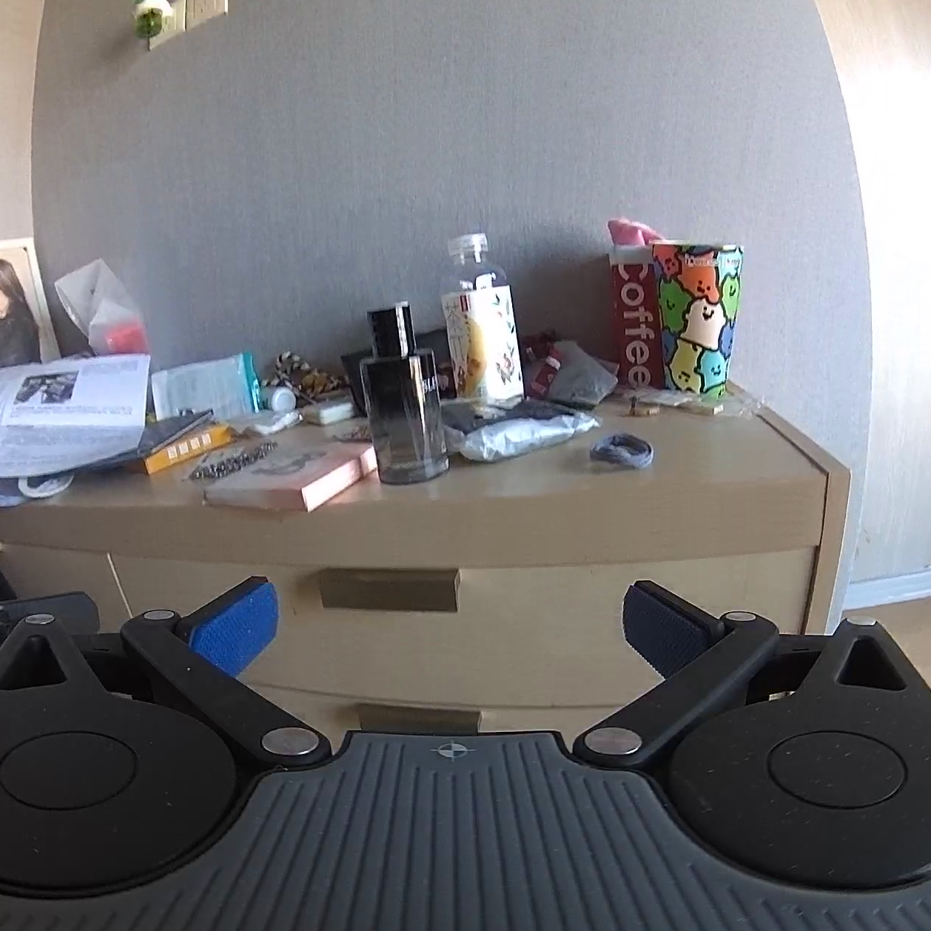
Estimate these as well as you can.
Report the vector from the camera to the dark perfume bottle as three numbers in centimeters, with axes x right, y down, z forward. (-3.4, -4.4, 35.4)
